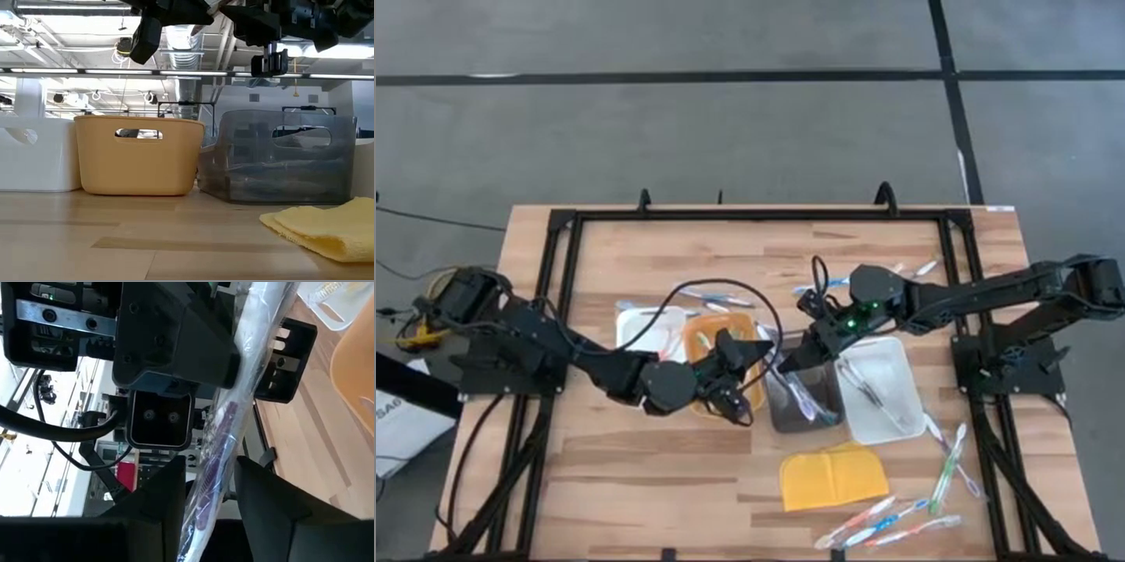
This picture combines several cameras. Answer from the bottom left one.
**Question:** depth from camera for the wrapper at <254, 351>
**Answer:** 0.087 m

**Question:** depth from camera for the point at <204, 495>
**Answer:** 0.101 m

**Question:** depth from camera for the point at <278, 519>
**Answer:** 0.066 m

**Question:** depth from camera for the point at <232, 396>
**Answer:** 0.092 m

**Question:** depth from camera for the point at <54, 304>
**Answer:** 0.131 m

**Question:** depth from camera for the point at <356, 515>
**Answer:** 0.296 m

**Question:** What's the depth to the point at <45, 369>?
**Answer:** 0.139 m

